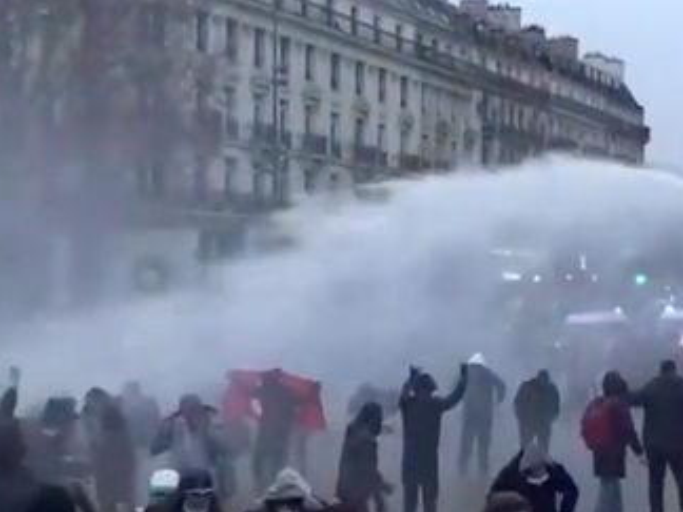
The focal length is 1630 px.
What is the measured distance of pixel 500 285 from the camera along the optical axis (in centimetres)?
3471

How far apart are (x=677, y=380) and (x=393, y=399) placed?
6486 millimetres

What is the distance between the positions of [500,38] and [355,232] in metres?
47.4

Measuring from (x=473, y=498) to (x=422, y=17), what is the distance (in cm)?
5228

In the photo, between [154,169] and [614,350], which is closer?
[614,350]

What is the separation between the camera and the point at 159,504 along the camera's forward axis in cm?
748

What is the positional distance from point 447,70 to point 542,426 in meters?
51.8

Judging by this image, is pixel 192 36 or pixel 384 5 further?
pixel 384 5

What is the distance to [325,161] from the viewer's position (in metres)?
61.6

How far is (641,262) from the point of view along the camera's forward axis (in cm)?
3443

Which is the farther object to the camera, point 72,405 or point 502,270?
point 502,270

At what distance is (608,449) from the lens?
547 inches

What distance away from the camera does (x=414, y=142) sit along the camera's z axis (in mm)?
67665

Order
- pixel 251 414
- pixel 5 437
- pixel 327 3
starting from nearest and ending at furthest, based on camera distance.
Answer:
pixel 5 437 → pixel 251 414 → pixel 327 3

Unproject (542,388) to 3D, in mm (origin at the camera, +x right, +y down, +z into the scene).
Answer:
(2170, 1432, 17523)

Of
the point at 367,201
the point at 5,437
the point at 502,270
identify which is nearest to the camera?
the point at 5,437

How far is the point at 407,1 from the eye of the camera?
69291 mm

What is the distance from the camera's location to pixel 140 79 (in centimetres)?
4105

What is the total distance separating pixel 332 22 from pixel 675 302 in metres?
19.1

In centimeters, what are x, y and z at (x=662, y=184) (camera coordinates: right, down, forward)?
(460, -103, 2322)

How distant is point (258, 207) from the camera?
56720 millimetres

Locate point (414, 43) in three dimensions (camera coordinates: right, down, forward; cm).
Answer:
(300, -876, 6726)

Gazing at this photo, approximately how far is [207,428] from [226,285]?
2021cm
